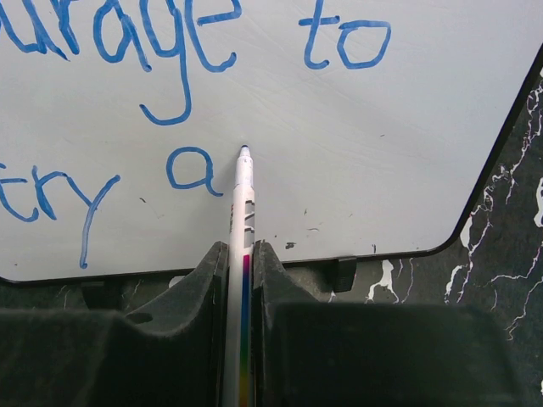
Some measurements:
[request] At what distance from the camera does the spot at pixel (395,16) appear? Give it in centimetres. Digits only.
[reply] 15.5
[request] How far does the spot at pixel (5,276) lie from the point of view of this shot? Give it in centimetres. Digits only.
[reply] 21.1
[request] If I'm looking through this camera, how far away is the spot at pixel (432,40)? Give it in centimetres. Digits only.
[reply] 16.4
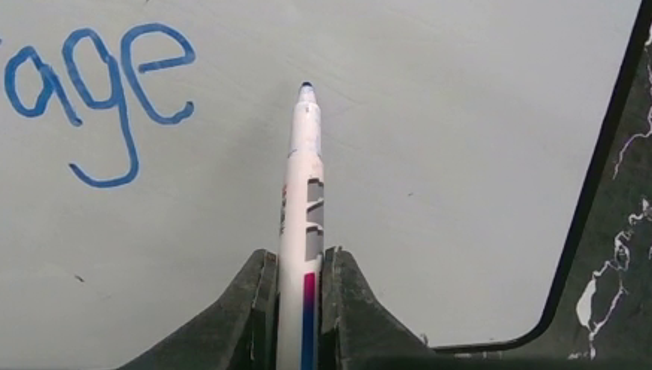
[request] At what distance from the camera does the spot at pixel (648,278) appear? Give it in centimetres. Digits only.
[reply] 35.2
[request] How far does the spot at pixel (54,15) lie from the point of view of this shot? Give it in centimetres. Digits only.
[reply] 18.9
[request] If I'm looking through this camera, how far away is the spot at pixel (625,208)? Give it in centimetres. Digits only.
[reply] 36.3
